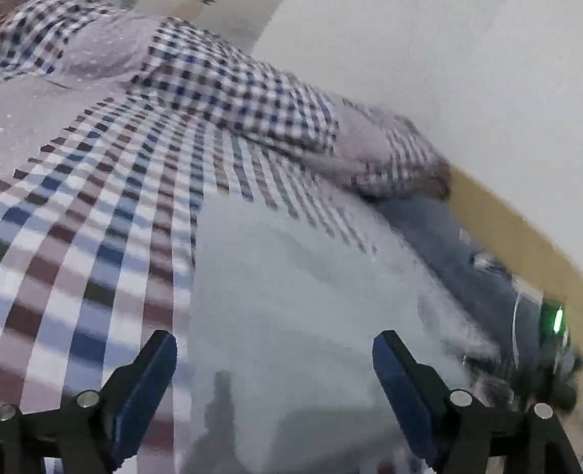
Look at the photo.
**Need depth of the rolled checked quilt located at (236,102) from the camera. Give it in metres. Digits only.**
0.810

**Need depth of point (95,308) from the camera. Give it in metres. Digits only.**
0.196

**Need depth of the checked bed cover located at (38,266) from the camera. Give it in metres. Digits only.**
0.183

**Need depth of point (475,407) from the camera. Give it in metres. Digits only.**
0.064

**Need depth of point (243,456) from the camera. Give it in metres. Digits only.**
0.178

**Need depth of point (36,154) from the camera. Give it in metres. Digits only.**
0.306

